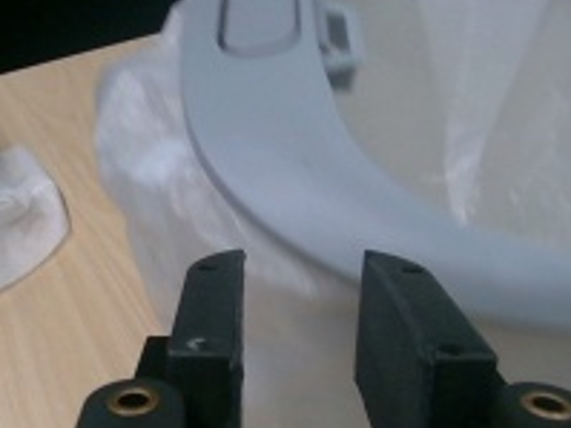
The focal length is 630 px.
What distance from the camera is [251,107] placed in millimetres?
149

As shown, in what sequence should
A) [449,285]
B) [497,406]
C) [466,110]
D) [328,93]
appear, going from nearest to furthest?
[497,406] < [449,285] < [328,93] < [466,110]

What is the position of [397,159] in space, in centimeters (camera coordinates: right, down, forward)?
(5.0, -2.4, 28.7)

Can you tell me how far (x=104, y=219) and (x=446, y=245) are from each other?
0.364 m

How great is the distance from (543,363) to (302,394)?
0.219 feet

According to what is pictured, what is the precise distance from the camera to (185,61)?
165 millimetres

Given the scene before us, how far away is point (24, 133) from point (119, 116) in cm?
38.0

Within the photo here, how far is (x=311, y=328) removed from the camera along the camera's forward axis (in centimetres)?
12.7

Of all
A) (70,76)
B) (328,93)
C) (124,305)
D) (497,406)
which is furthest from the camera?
(70,76)

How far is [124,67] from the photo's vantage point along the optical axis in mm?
184

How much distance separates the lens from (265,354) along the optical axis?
0.153m

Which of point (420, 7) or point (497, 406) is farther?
point (420, 7)

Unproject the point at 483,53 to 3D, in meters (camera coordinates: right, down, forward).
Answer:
(0.081, -0.066, 0.268)

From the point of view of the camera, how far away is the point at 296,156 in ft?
0.453

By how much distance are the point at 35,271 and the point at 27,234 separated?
3.5cm

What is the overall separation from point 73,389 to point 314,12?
0.275 metres

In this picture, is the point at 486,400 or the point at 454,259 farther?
the point at 454,259

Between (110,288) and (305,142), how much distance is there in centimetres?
30.1

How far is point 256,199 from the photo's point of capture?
133 millimetres

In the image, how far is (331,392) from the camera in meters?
0.156

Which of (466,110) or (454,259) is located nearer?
(454,259)

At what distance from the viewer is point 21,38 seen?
97.4cm

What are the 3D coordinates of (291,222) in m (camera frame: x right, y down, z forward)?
(0.001, 0.002, 0.129)
